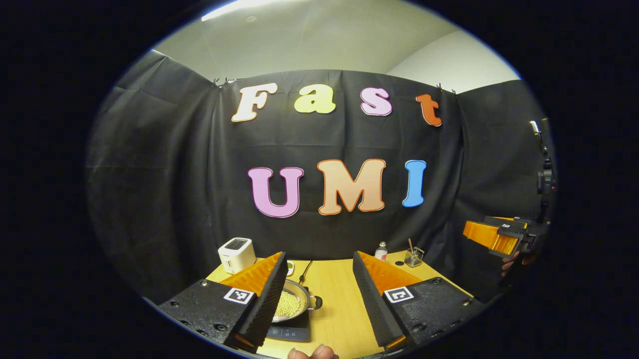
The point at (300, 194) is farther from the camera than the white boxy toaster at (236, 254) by 20.8 cm.
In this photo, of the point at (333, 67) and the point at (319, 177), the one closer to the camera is the point at (319, 177).
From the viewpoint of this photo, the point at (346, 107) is 75.7 cm away.
